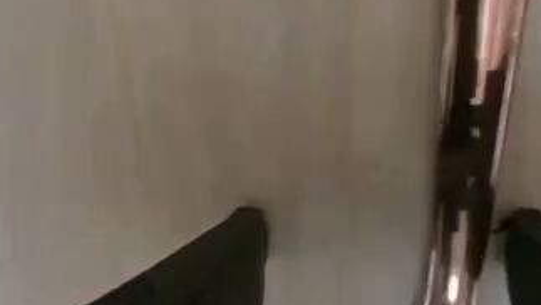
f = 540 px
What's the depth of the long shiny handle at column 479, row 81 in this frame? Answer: Looking through the camera, the long shiny handle at column 479, row 81 is about 7.8 centimeters away.
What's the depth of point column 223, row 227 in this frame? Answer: Looking through the camera, point column 223, row 227 is about 8.4 centimeters away.
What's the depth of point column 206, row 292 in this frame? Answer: Looking through the camera, point column 206, row 292 is about 7.0 centimeters away.
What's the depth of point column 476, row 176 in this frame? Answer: Looking through the camera, point column 476, row 176 is about 8.3 centimeters away.
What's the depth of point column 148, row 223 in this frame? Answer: Looking through the camera, point column 148, row 223 is about 9.3 centimeters away.
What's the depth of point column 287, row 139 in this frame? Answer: Looking through the camera, point column 287, row 139 is about 8.5 centimeters away.
